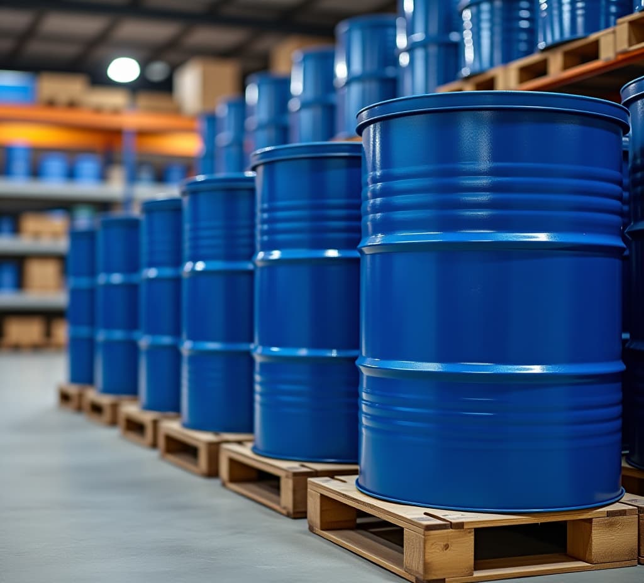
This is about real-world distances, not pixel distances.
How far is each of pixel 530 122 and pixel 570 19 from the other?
1400 millimetres

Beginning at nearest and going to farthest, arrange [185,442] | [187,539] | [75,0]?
1. [187,539]
2. [185,442]
3. [75,0]

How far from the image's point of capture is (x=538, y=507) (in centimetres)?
267

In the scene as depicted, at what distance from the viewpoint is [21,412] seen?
662cm

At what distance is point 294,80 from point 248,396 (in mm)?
3328

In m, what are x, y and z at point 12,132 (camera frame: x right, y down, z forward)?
(-4.60, -2.37, 14.70)

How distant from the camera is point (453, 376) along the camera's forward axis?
8.73ft

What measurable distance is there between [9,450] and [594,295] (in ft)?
10.9

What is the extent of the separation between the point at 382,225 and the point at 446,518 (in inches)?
33.3

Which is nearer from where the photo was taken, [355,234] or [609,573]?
[609,573]

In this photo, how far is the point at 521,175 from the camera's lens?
267cm

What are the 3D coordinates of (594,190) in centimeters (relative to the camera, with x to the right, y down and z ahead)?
(76, -28, 275)

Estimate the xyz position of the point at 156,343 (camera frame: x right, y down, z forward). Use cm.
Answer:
(-85, 27, 508)

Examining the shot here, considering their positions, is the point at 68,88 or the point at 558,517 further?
the point at 68,88

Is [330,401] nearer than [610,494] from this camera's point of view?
No

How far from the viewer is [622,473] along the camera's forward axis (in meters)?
3.11

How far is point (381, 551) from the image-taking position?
2.80 metres

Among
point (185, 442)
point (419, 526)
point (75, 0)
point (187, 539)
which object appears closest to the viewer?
point (419, 526)

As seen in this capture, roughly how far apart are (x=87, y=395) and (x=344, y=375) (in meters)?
3.29

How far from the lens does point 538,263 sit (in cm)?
266

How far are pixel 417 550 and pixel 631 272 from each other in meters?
1.19

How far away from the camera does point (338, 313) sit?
351 centimetres

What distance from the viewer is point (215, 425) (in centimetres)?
434
